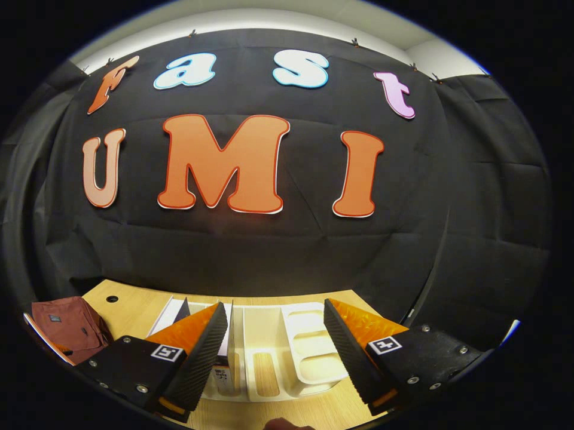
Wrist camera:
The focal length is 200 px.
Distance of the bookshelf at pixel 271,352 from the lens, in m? 0.364 m
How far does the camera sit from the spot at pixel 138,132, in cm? 38.4 cm
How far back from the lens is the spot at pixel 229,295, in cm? 63.3 cm
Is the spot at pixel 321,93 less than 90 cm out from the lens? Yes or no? yes
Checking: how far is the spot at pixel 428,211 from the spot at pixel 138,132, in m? 1.055 m
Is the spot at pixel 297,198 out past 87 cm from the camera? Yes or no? no
